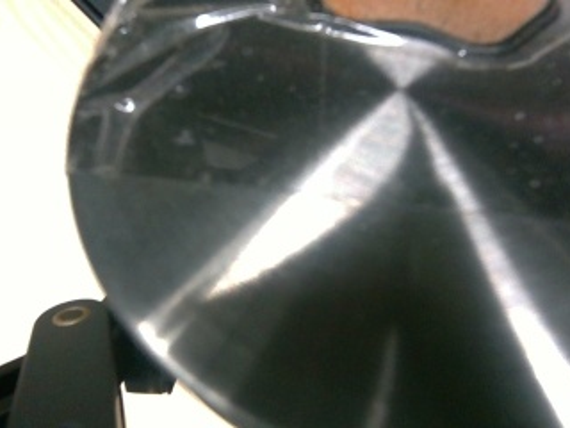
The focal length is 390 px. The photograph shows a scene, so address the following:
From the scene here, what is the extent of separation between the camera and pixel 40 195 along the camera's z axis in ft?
1.15

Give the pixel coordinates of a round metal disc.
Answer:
(407, 222)

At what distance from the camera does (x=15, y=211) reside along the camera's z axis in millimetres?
345

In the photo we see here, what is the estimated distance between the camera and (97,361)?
2.68 inches

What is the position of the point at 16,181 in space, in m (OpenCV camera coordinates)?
(-0.241, -0.030, 0.346)

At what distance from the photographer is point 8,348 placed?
345 mm

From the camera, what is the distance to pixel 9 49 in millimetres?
347

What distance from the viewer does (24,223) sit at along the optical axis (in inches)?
13.65

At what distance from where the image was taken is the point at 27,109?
0.35 m

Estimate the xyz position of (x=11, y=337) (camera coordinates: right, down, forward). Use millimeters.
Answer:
(-246, 111, 345)

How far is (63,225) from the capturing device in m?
0.35
